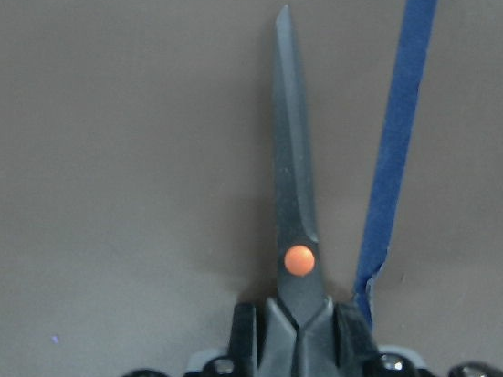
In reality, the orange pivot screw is 10 mm wide.
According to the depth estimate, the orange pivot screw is 142 mm from the camera.
